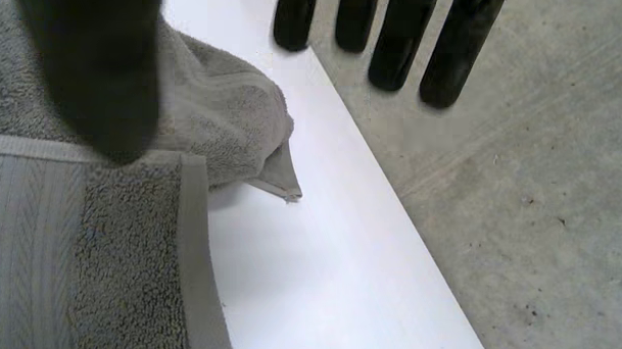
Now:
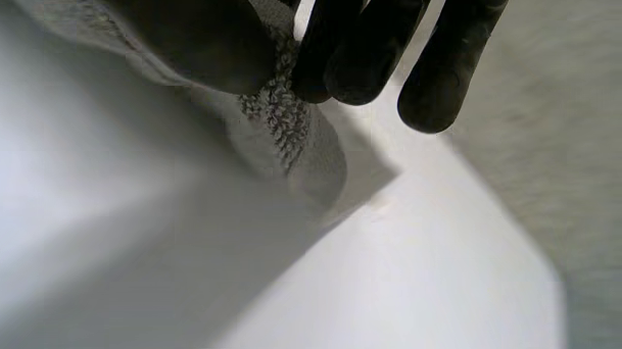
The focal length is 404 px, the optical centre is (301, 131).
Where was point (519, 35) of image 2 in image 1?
out of view
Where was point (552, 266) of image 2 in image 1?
out of view
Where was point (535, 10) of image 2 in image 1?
out of view
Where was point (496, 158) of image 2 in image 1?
out of view
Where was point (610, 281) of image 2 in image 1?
out of view
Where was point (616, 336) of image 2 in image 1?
out of view
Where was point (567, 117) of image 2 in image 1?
out of view
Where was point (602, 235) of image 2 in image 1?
out of view
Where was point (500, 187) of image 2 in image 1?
out of view
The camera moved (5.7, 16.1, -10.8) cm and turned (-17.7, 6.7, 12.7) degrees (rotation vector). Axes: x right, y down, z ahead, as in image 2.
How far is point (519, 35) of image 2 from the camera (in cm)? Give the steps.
In image 1: out of view, so can't triangulate
Estimated depth ≈ 58.7 cm
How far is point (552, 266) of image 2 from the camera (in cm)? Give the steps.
In image 1: out of view, so can't triangulate
Estimated depth ≈ 63.5 cm
